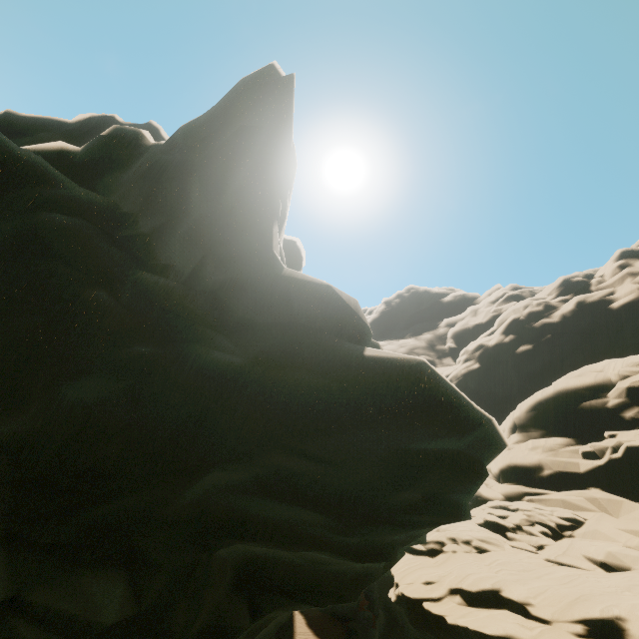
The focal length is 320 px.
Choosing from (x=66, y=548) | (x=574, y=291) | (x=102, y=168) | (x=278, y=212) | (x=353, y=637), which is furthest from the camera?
(x=574, y=291)

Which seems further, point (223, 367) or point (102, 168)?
point (102, 168)

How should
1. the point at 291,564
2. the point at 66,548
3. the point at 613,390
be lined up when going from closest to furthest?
the point at 66,548, the point at 291,564, the point at 613,390

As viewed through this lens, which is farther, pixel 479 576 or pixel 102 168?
pixel 479 576

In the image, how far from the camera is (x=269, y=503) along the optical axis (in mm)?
3516

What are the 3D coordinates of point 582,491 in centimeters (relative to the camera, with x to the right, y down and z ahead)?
(1469, 962, 1784)

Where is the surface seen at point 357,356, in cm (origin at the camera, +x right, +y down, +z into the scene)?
(40, 39, 334)

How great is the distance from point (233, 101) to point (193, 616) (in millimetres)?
6373

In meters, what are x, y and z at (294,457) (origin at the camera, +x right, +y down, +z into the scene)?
(-0.25, 1.35, 3.13)

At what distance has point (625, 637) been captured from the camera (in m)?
7.65

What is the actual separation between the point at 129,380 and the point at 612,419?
88.9 feet

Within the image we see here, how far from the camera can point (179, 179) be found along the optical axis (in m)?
4.30

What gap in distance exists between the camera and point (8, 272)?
3.29m

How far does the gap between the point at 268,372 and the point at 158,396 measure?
3.66 feet

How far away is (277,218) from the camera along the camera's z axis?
448 centimetres

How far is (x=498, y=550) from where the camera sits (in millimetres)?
15328

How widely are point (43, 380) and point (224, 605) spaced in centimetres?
424

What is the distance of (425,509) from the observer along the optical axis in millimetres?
3438

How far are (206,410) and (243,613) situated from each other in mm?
3898

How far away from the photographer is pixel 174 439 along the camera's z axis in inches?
118

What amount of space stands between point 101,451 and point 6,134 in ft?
148

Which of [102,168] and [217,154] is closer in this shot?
[217,154]

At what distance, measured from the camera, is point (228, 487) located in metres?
3.45
